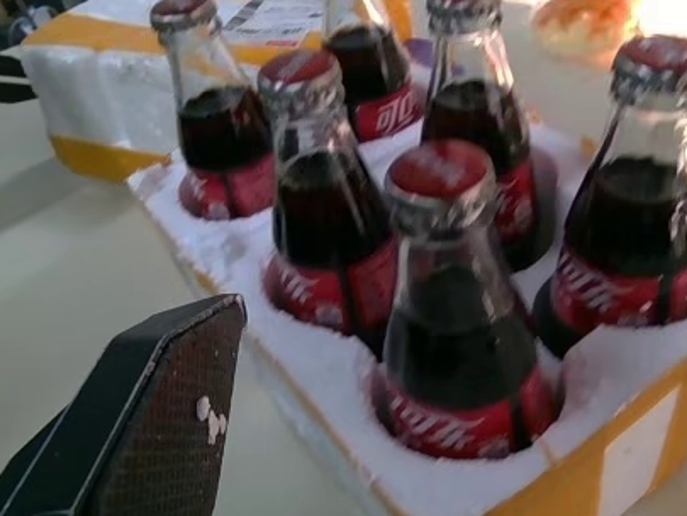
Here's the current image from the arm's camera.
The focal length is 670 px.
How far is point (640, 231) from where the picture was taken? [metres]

0.210 m

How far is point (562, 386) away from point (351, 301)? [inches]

3.2 in

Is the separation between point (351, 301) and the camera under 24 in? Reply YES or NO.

YES

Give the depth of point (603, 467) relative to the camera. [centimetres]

21.4 cm

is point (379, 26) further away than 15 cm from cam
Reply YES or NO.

YES

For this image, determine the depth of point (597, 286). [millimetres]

223 mm

